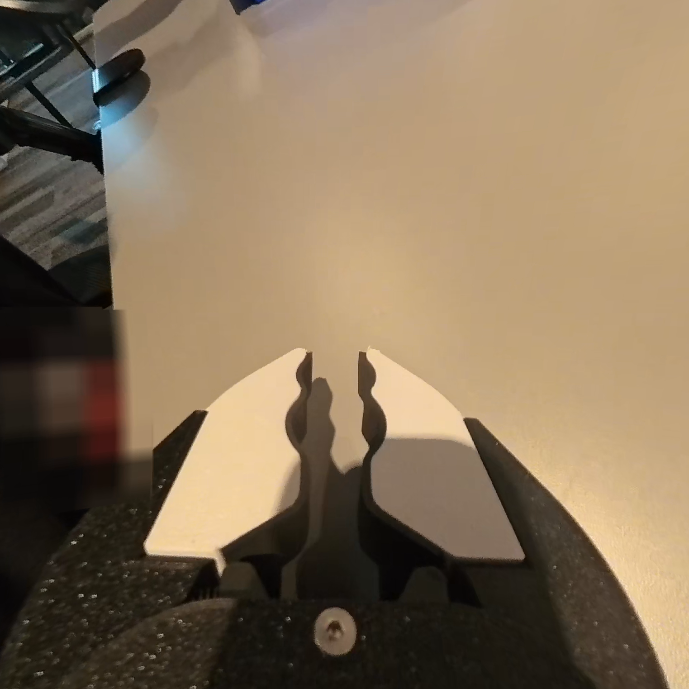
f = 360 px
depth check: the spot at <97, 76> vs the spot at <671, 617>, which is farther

spot at <97, 76>

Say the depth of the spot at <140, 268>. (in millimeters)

261

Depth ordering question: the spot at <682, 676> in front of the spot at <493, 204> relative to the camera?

Yes

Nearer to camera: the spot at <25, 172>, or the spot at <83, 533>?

spot at <83, 533>

